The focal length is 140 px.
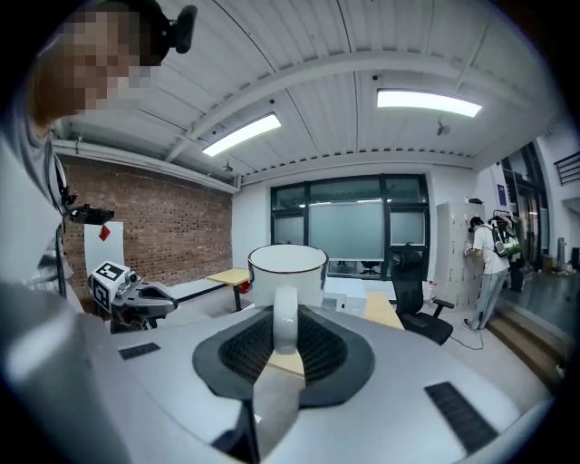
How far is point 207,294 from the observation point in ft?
9.108

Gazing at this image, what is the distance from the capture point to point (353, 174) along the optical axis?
2767 mm

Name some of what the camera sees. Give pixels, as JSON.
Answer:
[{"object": "cup", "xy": [287, 275]}]

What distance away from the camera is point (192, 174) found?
2.260 m

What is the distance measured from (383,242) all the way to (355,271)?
88.9 cm

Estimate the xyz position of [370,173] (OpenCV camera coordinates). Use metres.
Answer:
(1.819, -1.393, 2.647)

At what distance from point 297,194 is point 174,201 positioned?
2.809 meters

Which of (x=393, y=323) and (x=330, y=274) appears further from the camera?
(x=330, y=274)

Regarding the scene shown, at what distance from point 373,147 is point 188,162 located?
3848 millimetres

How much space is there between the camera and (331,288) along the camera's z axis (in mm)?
725

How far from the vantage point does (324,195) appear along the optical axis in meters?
3.163

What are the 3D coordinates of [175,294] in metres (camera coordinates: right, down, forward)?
(-2.273, 1.166, 2.198)

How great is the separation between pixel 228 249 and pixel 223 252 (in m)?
0.198

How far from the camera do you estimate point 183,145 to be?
1.620 meters

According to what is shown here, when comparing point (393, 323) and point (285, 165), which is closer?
point (393, 323)

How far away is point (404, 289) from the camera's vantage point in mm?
1107

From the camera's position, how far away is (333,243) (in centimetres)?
304.9

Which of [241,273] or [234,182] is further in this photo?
[234,182]
